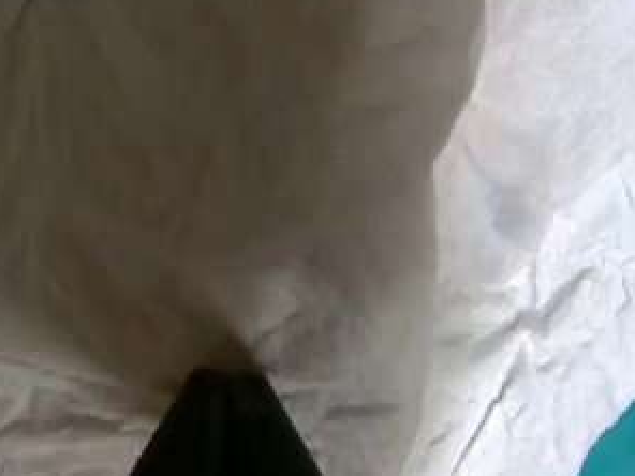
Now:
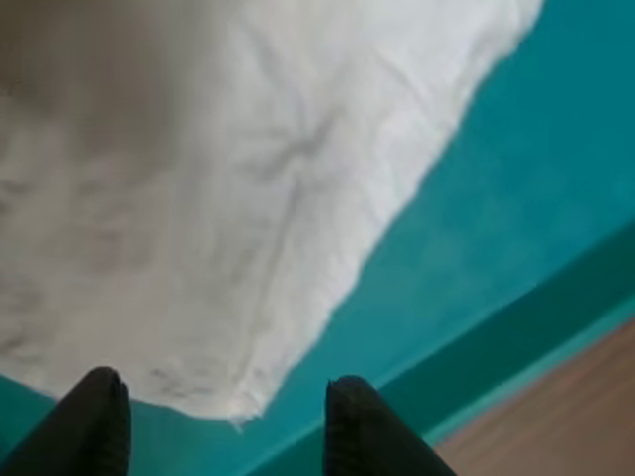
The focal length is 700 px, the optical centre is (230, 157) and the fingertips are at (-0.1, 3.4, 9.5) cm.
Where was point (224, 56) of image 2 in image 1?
[454, 212]
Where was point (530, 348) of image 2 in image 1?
out of view
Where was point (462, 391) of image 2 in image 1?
out of view
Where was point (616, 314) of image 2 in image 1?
out of view
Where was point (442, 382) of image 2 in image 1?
out of view
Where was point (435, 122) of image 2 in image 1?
out of view
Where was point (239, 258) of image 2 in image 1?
[426, 444]
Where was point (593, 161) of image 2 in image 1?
out of view
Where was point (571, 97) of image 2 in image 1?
out of view
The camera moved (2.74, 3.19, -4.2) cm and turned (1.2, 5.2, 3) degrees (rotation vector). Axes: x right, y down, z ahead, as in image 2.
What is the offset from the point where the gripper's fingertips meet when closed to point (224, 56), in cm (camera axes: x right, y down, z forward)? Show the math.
Match in image 1: (454, 212)
Lens distortion: small
Corrected for the turn = (454, 212) rotated by (-1.2, -5.2, -3) degrees = (389, 215)
Disparity in x = 389 − 224 = 165 px
Pixels from centre = 389 − 230 = 159 px
Depth = (focal length × move right − pixels from centre × move ahead) / disparity = (700 × 2.74 − 159 × (-4.2)) / 165 = (1918 − (-667.8)) / 165 = 2585.8 / 165 = 15.7 cm
Right of the camera = (x − centre x) × depth / focal length = (224 − 230) × 15.7 / 700 = -0.1 cm
Down from the camera = (y − centre y) × depth / focal length = (56 − 157) × 15.7 / 700 = -2.3 cm
Offset = (right, down, depth) − fingertips = (-0.1, -2.3, 15.7) − (-0.1, 3.4, 9.5) = (0.0, -5.7, 6.2) cm
Between the fingers? no
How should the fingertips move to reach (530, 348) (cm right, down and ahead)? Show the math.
Match in image 1: out of view, so can't triangulate
Estimated depth ≈ 19.8 cm
Right of the camera ≈ 8.6 cm
Down from the camera ≈ 5.5 cm
Offset = (right, down, depth) − fingertips = (8.6, 5.5, 19.8) − (-0.1, 3.4, 9.5) = (8.7, 2.1, 10.3) cm
Between the fingers? no
